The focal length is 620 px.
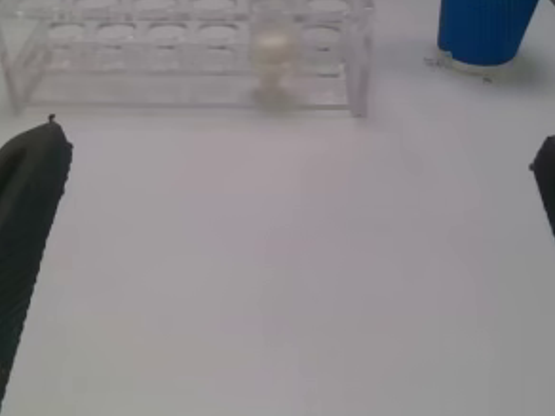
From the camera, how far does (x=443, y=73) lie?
18.08 inches

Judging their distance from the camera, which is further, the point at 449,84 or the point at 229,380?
the point at 449,84

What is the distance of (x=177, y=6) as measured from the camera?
393mm

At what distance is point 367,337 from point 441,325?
0.036 m

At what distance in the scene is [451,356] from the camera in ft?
0.914

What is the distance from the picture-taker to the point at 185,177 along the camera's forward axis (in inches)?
14.18

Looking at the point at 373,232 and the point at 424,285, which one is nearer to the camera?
the point at 424,285

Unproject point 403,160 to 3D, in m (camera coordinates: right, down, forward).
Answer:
(0.077, -0.029, 0.380)

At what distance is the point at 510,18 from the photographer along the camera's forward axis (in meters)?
0.428

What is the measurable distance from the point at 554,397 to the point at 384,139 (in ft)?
0.604

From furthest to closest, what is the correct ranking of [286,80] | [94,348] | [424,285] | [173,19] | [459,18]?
[459,18], [286,80], [173,19], [424,285], [94,348]

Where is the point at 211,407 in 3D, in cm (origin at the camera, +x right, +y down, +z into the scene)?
(-2.7, 8.2, 25.6)

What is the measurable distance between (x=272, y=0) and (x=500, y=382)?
0.248m

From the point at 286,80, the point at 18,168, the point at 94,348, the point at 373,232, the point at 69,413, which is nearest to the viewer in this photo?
the point at 18,168

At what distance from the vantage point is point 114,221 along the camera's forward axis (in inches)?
13.06

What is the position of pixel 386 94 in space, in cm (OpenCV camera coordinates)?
(7.7, -8.1, 43.6)

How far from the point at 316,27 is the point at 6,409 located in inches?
10.75

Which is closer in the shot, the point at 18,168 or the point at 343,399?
the point at 18,168

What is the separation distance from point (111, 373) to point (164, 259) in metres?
0.067

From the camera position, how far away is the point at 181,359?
271mm

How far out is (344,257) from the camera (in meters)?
0.319

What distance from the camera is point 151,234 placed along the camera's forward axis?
0.325m

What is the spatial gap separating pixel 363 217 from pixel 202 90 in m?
0.152
